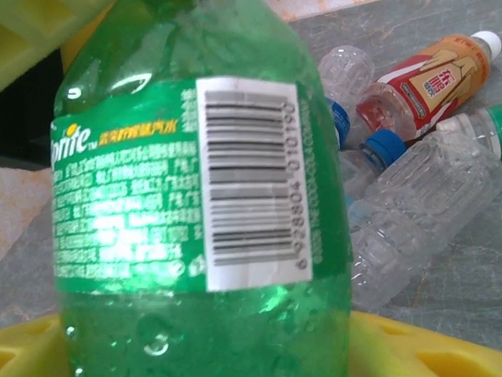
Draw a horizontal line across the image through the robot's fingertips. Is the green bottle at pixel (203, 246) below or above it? Above.
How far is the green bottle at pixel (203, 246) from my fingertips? 4 cm.
